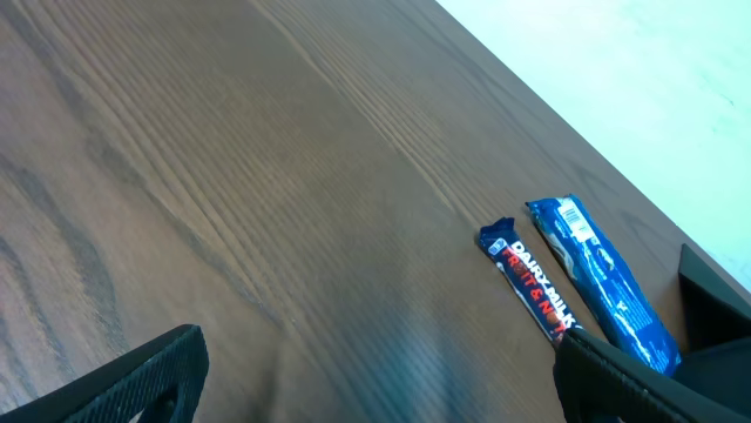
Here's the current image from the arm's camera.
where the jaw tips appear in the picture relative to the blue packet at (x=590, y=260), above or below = below
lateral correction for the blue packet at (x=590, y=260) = right
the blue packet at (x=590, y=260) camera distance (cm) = 33.1
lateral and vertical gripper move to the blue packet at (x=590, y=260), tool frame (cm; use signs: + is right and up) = 18.6, -11.1
